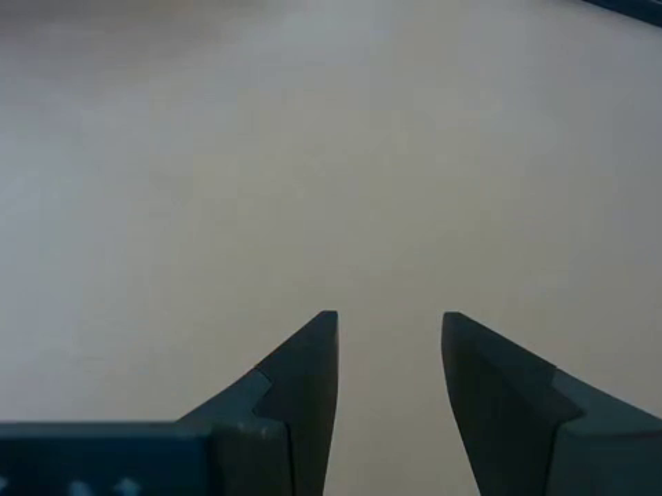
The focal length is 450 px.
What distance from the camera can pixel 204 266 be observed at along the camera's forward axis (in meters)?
0.23

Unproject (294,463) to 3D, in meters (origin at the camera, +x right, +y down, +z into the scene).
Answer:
(-0.005, 0.030, 0.061)

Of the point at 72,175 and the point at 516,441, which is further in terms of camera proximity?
the point at 72,175

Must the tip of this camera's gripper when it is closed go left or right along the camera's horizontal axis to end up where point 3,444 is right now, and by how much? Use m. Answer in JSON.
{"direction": "left", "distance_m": 0.041}

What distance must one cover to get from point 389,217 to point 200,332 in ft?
0.41

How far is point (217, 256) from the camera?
231 mm

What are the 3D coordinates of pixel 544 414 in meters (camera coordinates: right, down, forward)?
(0.029, 0.023, 0.059)

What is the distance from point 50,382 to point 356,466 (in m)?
0.13

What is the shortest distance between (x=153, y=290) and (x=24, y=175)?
102 mm

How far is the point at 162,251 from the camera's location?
0.749ft

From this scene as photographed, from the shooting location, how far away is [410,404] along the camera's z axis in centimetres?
19.7

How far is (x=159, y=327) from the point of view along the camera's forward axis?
20.3 centimetres

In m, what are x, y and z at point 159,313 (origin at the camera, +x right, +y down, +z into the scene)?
(-0.078, 0.030, 0.207)

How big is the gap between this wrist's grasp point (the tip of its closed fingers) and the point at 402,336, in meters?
0.11

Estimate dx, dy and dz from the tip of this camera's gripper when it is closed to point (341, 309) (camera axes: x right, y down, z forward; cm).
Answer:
(-1.0, 1.0, 11.2)

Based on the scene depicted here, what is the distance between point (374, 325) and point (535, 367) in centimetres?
14.6

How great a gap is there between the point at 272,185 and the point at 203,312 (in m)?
0.09

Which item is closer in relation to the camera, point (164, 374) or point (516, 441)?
point (516, 441)

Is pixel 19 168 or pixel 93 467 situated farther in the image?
pixel 19 168

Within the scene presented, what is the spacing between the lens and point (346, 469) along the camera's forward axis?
17.8cm

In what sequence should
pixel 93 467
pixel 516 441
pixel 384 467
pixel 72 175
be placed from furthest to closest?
pixel 72 175
pixel 384 467
pixel 516 441
pixel 93 467

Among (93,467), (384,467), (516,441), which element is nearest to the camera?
(93,467)

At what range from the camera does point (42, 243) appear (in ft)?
0.72

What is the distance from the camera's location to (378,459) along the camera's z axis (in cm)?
18.2

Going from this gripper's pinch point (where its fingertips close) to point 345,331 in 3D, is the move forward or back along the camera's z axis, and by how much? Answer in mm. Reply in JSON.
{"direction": "forward", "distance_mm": 104}

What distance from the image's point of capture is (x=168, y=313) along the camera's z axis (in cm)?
20.8

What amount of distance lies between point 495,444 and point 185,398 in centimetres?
14.4
